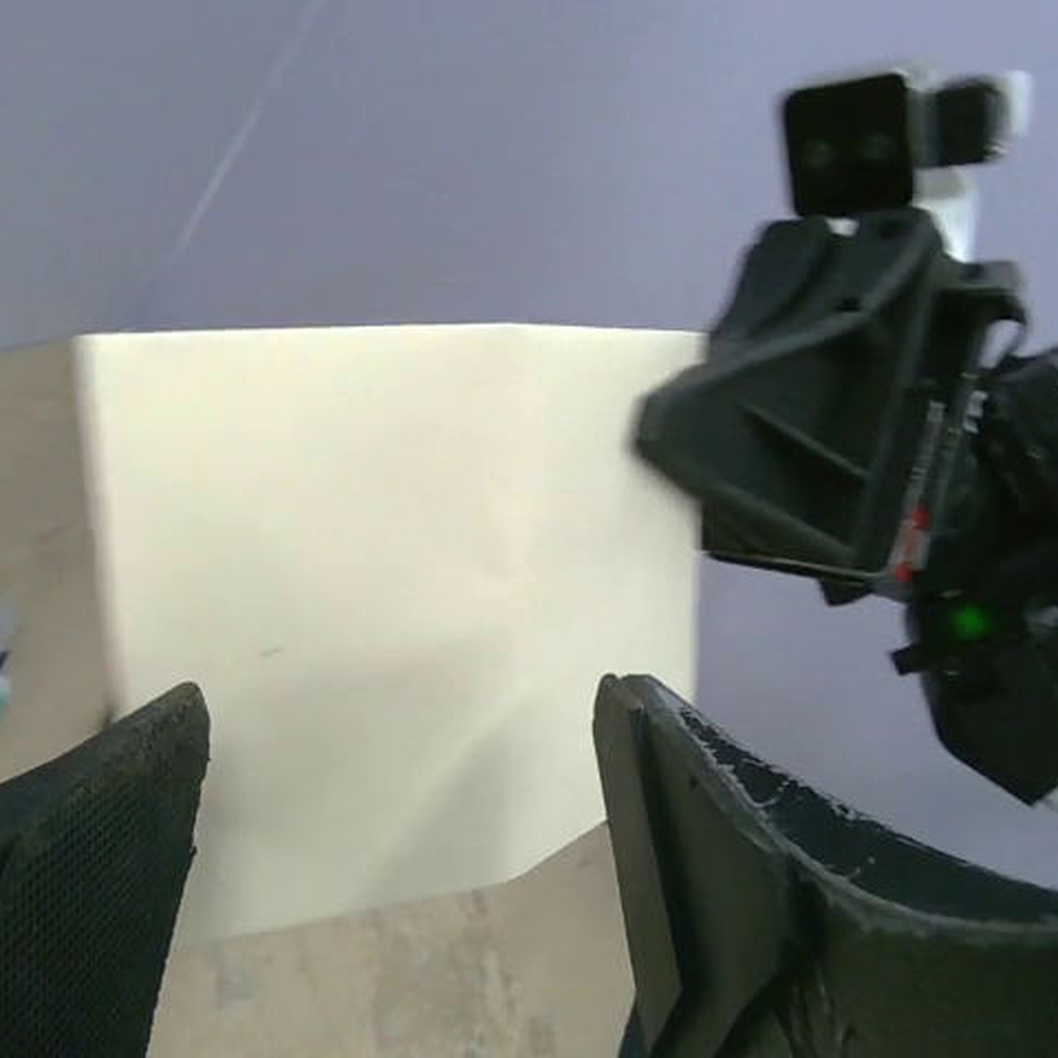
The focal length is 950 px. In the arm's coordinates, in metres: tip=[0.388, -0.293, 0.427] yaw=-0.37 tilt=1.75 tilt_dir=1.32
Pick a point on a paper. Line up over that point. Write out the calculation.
Paper: at (397, 552)
Spot straight below the gripper: (277, 848)
Offset right in the picture ≈ -0.006 m, ignoring height (the point only appears right of the landing spot because of the viewpoint)
Offset up in the picture ≈ 0.033 m
Picture right, in the arm's axes = (cos(yaw), sin(yaw)) = (cos(-0.37), sin(-0.37)) = (0.932, -0.362)
Picture up, in the arm's axes = (-sin(yaw), cos(yaw)) = (0.362, 0.932)
Move = offset right × picture right + offset up × picture up = -0.006 × (0.932, -0.362) + 0.033 × (0.362, 0.932) = (0.006, 0.033) m
New position = tip + move = (0.388, -0.293) + (0.006, 0.033) = (0.394, -0.260) m
Length of the move = √(0.006² + 0.033²) = 0.034 m
Lined up before the move (within 0.02 m)? 0.034 ≥ 0.02, so no
